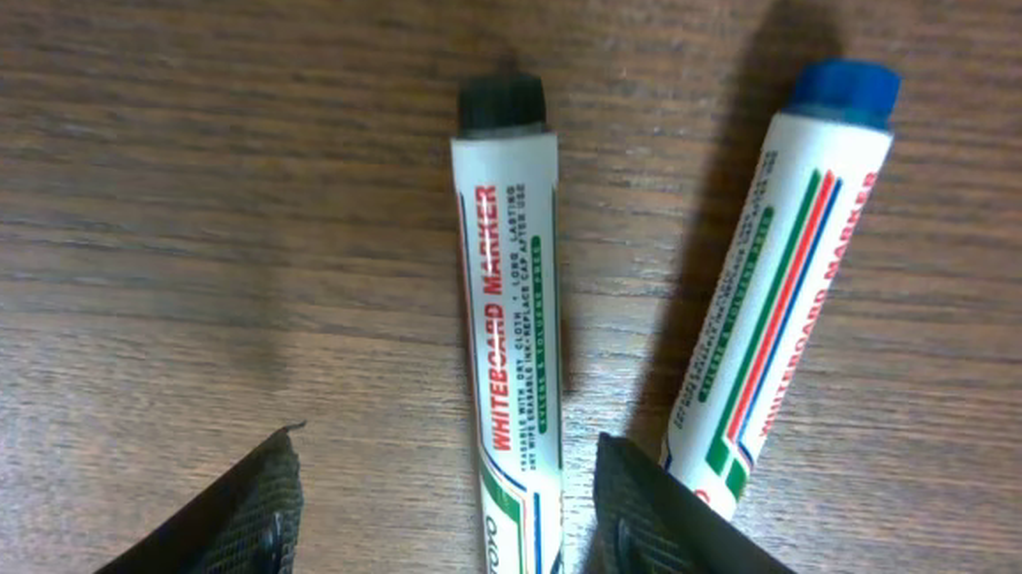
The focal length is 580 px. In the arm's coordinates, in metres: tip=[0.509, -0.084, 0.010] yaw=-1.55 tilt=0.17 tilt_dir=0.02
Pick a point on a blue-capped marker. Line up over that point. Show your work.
Blue-capped marker: pixel (784, 294)
Going straight down, the gripper lands at: (450, 411)
Gap right in the image ≈ 0.050 m
Gap up in the image ≈ 0.030 m
Image right, in the arm's axes = (cos(yaw), sin(yaw)) = (cos(-1.55), sin(-1.55)) = (0.021, -1.000)
Image up, in the arm's axes = (-sin(yaw), cos(yaw)) = (1.000, 0.021)
Move = gap right * image right + gap up * image up = 0.050 * (0.021, -1.000) + 0.030 * (1.000, 0.021) = (0.031, -0.049) m
Target = tip + move = (0.509, -0.084) + (0.031, -0.049) = (0.540, -0.133) m
Distance to move = sqrt(0.031^2 + (-0.049)^2) = 0.058 m
Lined up before the move (within 0.02 m)? 0.058 >= 0.02, so no
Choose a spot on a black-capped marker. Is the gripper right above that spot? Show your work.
Black-capped marker: pixel (504, 294)
Going straight down, the gripper lands at: (450, 411)
Gap right in the image ≈ 0.008 m
Gap up in the image ≈ 0.030 m
Image right, in the arm's axes = (cos(yaw), sin(yaw)) = (cos(-1.55), sin(-1.55)) = (0.021, -1.000)
Image up, in the arm's axes = (-sin(yaw), cos(yaw)) = (1.000, 0.021)
Move = gap right * image right + gap up * image up = 0.008 * (0.021, -1.000) + 0.030 * (1.000, 0.021) = (0.030, -0.007) m
Target = tip + move = (0.509, -0.084) + (0.030, -0.007) = (0.539, -0.091) m
Distance to move = sqrt(0.030^2 + (-0.007)^2) = 0.031 m
Lined up (within 0.02 m)? 0.031 >= 0.02, so no
